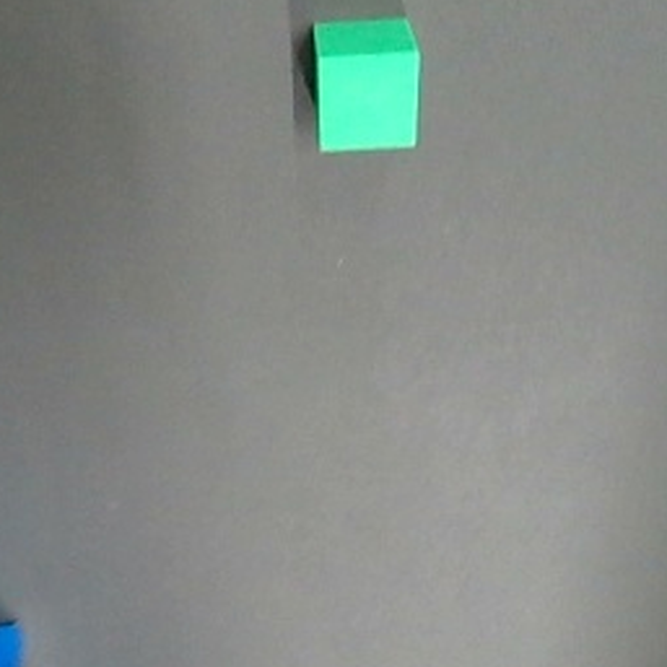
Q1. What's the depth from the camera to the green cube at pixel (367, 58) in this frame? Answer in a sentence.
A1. The camera is separated from the green cube at pixel (367, 58) by 34.9 cm.

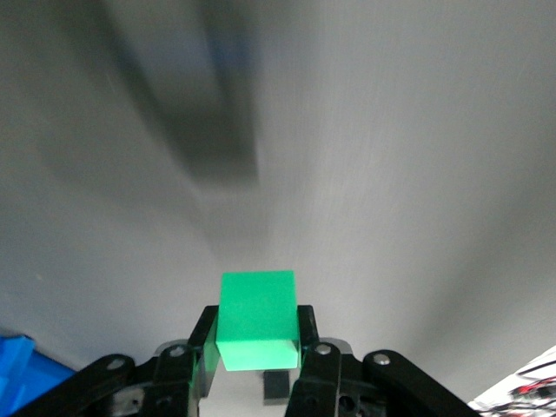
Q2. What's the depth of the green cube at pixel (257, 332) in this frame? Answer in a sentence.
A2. The camera is separated from the green cube at pixel (257, 332) by 13.8 cm.

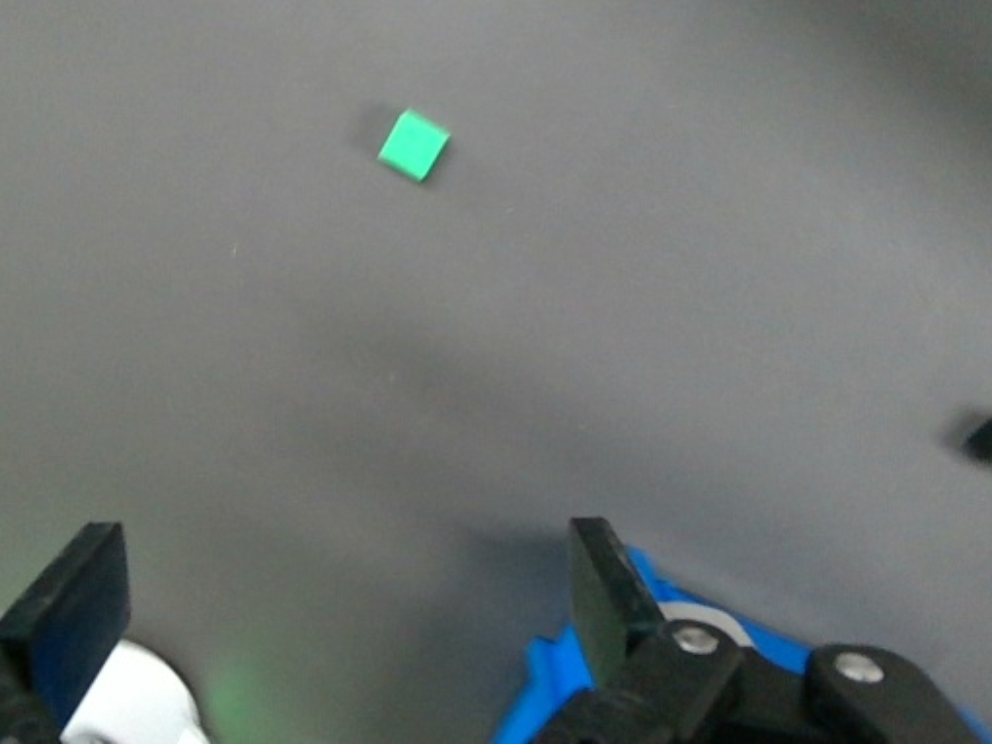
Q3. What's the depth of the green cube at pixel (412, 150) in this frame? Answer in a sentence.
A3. The camera is separated from the green cube at pixel (412, 150) by 55.6 cm.

